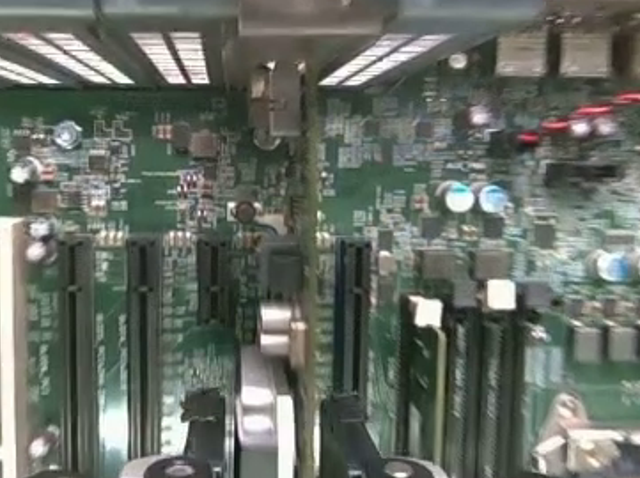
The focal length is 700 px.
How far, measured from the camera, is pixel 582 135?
0.205 m

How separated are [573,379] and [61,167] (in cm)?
16.8

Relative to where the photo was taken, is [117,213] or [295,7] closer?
[295,7]

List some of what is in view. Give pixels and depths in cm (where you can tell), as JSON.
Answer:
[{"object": "gpu", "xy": [266, 455]}, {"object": "motherboard", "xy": [110, 179], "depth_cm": 20.0}]

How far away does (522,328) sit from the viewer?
21.7 centimetres

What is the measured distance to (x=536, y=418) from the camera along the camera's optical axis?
0.739 feet

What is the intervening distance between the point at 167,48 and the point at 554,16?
11.6cm

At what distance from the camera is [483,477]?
0.224m

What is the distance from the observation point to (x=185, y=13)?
95 millimetres

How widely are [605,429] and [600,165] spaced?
0.270 ft

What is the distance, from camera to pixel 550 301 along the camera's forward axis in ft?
0.729

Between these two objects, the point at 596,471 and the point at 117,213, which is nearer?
the point at 117,213

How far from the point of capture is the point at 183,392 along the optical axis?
21.0 cm

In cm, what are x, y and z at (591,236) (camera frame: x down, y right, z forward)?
(-0.1, 8.1, 22.1)

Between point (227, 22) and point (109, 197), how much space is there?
0.374 ft

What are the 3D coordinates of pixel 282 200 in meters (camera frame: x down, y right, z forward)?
(-0.011, -0.011, 0.208)

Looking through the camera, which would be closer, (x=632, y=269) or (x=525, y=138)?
(x=525, y=138)

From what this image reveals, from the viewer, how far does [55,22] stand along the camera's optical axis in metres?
0.097
